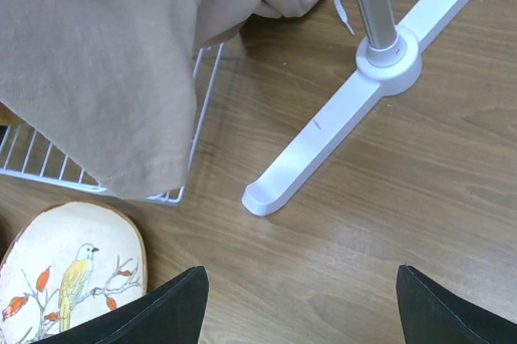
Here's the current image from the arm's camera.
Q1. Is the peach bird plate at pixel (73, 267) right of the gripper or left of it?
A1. Left.

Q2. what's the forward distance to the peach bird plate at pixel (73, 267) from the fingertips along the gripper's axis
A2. 15.4cm.

